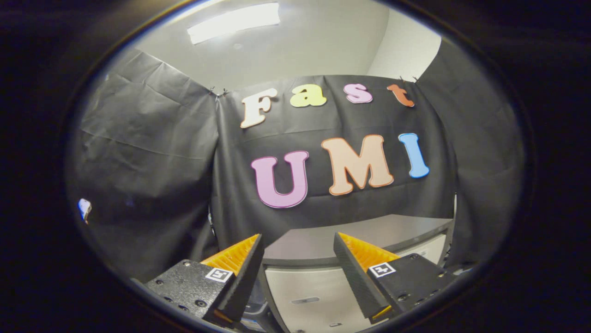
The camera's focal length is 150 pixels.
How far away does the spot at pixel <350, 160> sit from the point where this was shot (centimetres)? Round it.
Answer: 66 centimetres.
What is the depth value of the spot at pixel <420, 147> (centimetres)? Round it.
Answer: 63 centimetres.
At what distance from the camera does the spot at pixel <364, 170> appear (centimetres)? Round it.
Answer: 64 centimetres.
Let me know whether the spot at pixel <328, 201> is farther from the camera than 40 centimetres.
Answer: Yes.
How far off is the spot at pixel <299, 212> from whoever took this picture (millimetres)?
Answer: 694 millimetres.
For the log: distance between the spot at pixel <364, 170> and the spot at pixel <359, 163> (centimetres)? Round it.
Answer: 4 centimetres.
